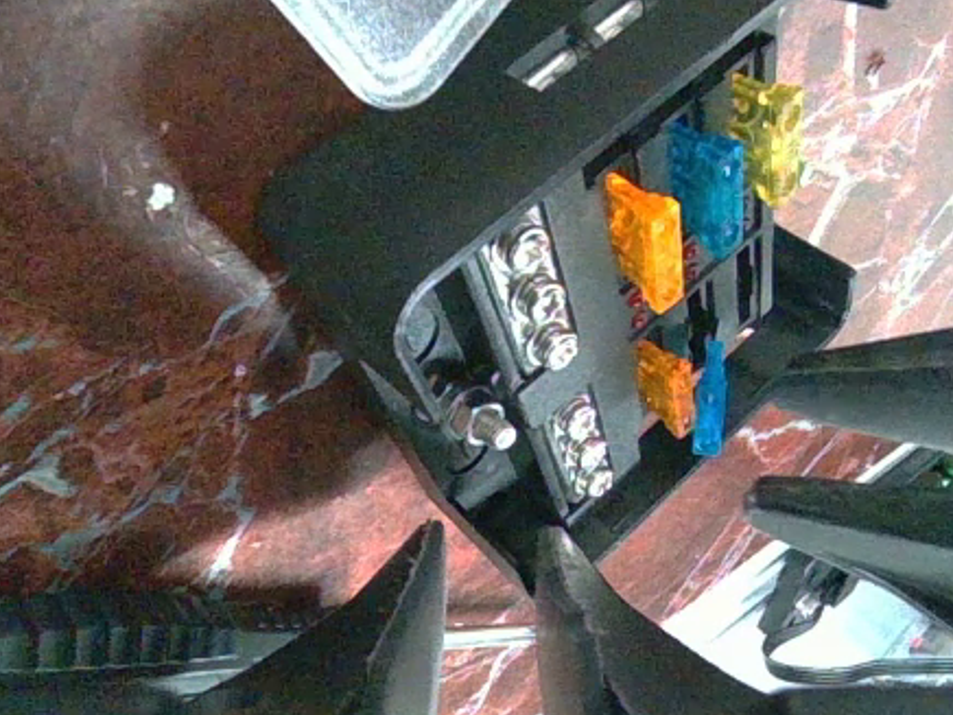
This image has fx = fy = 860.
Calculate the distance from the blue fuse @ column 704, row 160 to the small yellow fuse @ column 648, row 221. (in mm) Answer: around 13 millimeters
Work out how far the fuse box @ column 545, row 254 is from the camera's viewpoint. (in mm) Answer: around 108 millimeters
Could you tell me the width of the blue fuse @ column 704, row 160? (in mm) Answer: around 10 millimeters
